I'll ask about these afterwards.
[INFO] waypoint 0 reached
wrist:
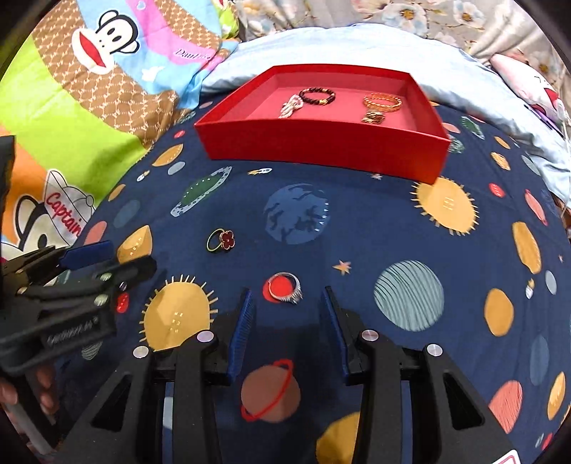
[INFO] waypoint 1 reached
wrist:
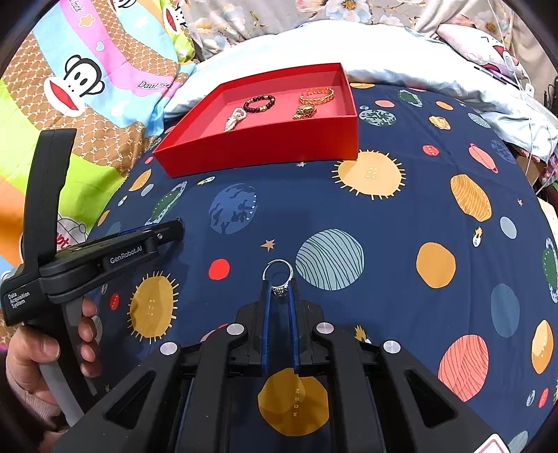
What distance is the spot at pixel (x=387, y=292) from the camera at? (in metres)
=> 0.126
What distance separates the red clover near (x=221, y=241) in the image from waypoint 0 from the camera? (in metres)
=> 0.166
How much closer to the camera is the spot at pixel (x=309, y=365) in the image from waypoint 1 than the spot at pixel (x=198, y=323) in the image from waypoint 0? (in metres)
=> 0.073
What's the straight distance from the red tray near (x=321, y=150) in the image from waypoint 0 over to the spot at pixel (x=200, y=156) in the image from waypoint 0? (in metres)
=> 0.152
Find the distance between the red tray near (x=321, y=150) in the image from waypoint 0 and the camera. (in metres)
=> 0.180
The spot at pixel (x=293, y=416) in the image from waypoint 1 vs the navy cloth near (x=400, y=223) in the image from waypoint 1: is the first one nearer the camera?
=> Yep
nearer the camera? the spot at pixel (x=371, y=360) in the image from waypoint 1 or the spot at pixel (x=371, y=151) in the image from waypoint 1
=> spot at pixel (x=371, y=360) in the image from waypoint 1
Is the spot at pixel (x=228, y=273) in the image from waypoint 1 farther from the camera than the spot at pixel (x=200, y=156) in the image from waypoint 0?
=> Nope
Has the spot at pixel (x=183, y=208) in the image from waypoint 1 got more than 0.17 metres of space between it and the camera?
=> Yep
